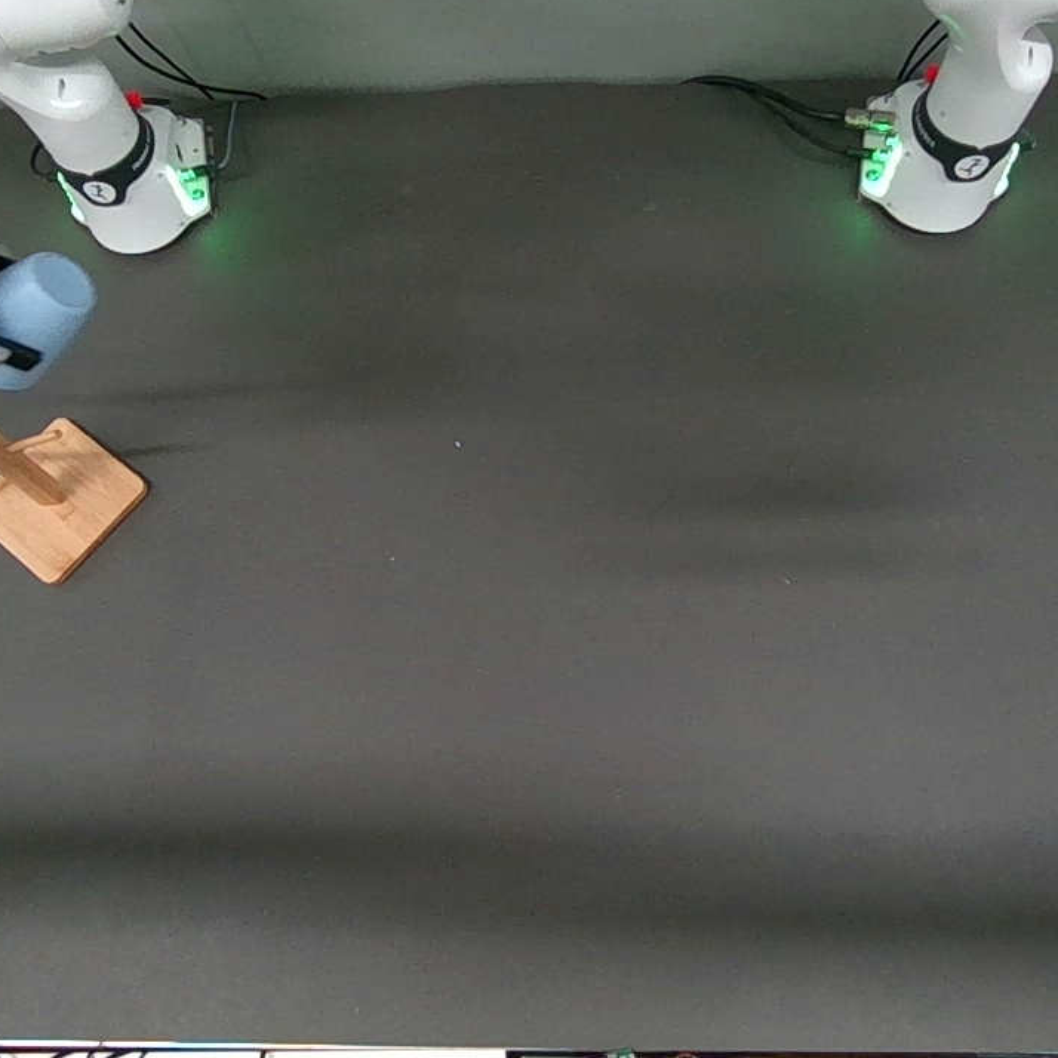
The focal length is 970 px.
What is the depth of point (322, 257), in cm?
125.4
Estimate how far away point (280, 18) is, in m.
1.260
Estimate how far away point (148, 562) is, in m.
1.113
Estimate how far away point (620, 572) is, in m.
1.088
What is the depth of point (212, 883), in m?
0.988
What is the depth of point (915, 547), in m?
1.081
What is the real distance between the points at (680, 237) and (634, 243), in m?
0.060
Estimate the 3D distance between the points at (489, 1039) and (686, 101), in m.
1.165
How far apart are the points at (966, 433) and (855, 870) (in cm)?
51.5
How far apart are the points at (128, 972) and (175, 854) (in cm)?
11.7
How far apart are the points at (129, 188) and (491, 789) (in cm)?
83.6
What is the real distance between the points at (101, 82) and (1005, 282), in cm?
109.0
